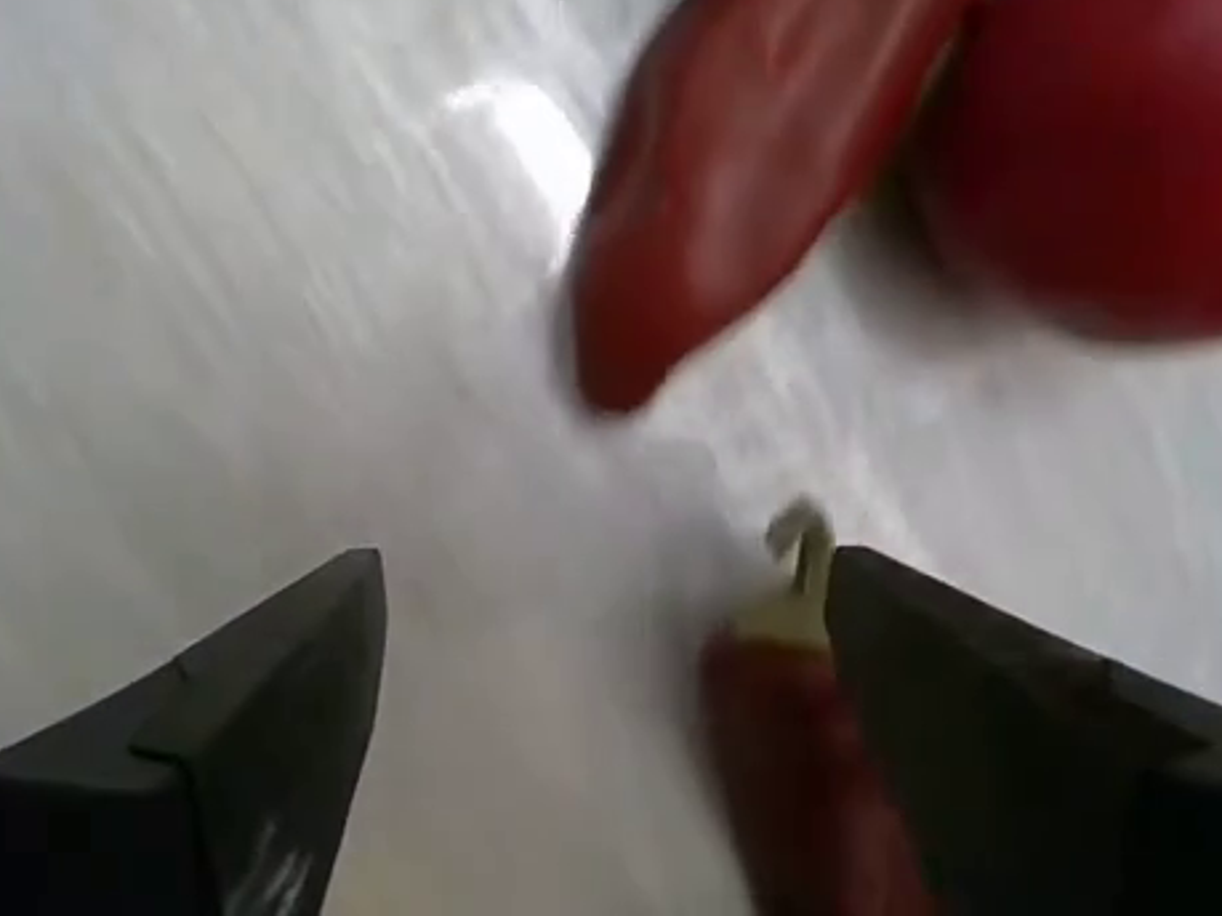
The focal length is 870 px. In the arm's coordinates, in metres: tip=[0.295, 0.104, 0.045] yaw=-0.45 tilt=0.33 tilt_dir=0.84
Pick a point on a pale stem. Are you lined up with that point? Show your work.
Pale stem: at (802, 608)
Spot straight below the gripper: (564, 533)
Gap right in the picture ≈ 0.039 m
Gap up in the picture ≈ -0.012 m
Picture right, in the arm's axes = (cos(yaw), sin(yaw)) = (cos(-0.45), sin(-0.45)) = (0.900, -0.435)
Picture up, in the arm's axes = (-sin(yaw), cos(yaw)) = (0.435, 0.900)
Move = gap right · picture right + gap up · picture up = 0.039 · (0.900, -0.435) + (-0.012) · (0.435, 0.900) = (0.030, -0.028) m
Target = tip + move = (0.295, 0.104) + (0.030, -0.028) = (0.325, 0.076) m
Length of the move = √(0.030² + (-0.028)²) = 0.041 m
Lined up (within 0.02 m)? 0.041 ≥ 0.02, so no
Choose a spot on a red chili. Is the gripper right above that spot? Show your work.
Red chili: at (757, 142)
Spot straight below the gripper: (564, 533)
Gap right in the picture ≈ 0.025 m
Gap up in the picture ≈ 0.062 m
Picture right, in the arm's axes = (cos(yaw), sin(yaw)) = (cos(-0.45), sin(-0.45)) = (0.900, -0.435)
Picture up, in the arm's axes = (-sin(yaw), cos(yaw)) = (0.435, 0.900)
Move = gap right · picture right + gap up · picture up = 0.025 · (0.900, -0.435) + 0.062 · (0.435, 0.900) = (0.049, 0.045) m
Target = tip + move = (0.295, 0.104) + (0.049, 0.045) = (0.344, 0.149) m
Length of the move = √(0.049² + 0.045²) = 0.067 m
Lined up (within 0.02 m)? 0.067 ≥ 0.02, so no
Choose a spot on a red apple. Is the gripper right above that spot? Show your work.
Red apple: at (1156, 118)
Spot straight below the gripper: (564, 533)
Gap right in the picture ≈ 0.076 m
Gap up in the picture ≈ 0.062 m
Picture right, in the arm's axes = (cos(yaw), sin(yaw)) = (cos(-0.45), sin(-0.45)) = (0.900, -0.435)
Picture up, in the arm's axes = (-sin(yaw), cos(yaw)) = (0.435, 0.900)
Move = gap right · picture right + gap up · picture up = 0.076 · (0.900, -0.435) + 0.062 · (0.435, 0.900) = (0.095, 0.023) m
Target = tip + move = (0.295, 0.104) + (0.095, 0.023) = (0.390, 0.127) m
Length of the move = √(0.095² + 0.023²) = 0.098 m
Lined up (within 0.02 m)? 0.098 ≥ 0.02, so no
